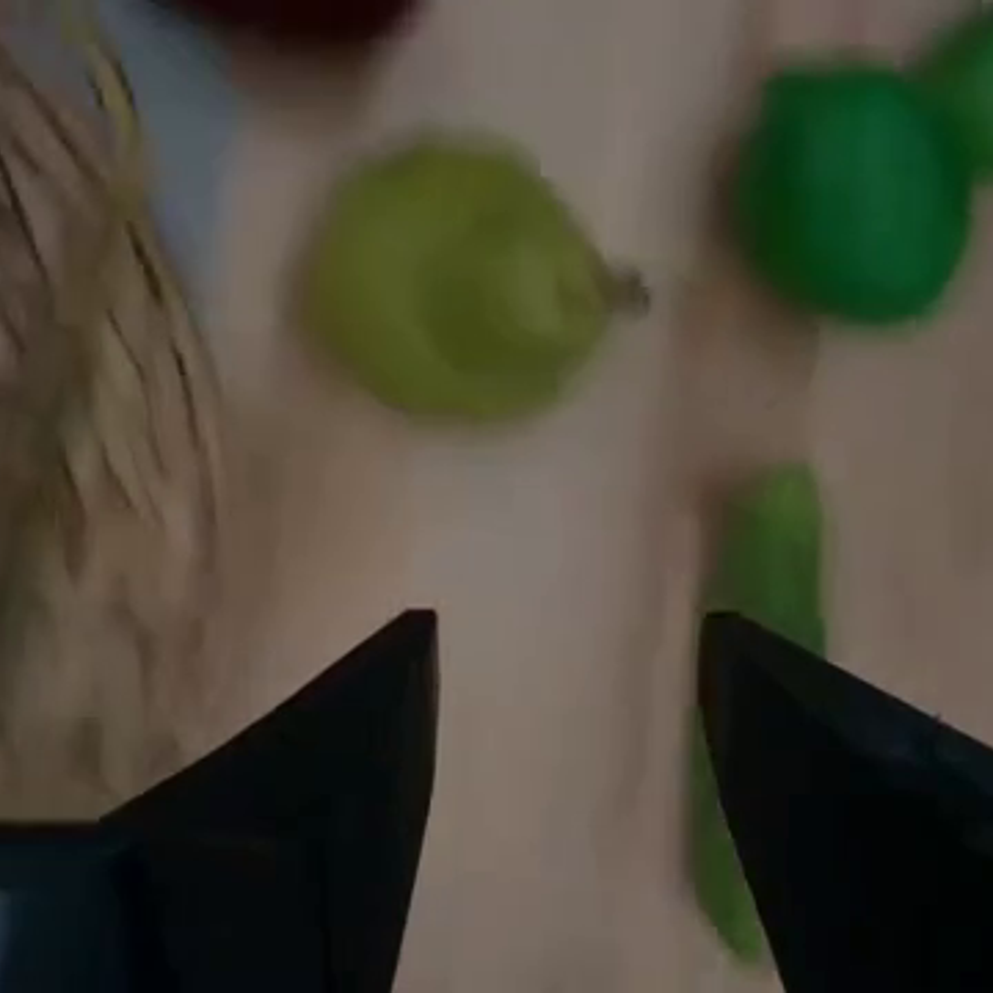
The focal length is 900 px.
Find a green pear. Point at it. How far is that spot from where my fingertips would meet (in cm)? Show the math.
Where the fingertips would meet: at (585, 661), depth ~ 11.0 cm
Green pear: at (453, 277), depth ~ 20.6 cm
Forward = object depth - fingertip depth = 20.6 - 11.0 = 9.6 cm
Right of the fingertips ~ -2.1 cm
Down from the fingertips ~ -7.1 cm
Straight-line distance = sqrt(forward**2 + right**2 + down**2) = sqrt(9.6**2 + (-2.1)**2 + (-7.1)**2) = 12.1 cm
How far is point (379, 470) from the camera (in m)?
0.275
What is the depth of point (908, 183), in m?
0.257
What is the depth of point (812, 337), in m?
0.322
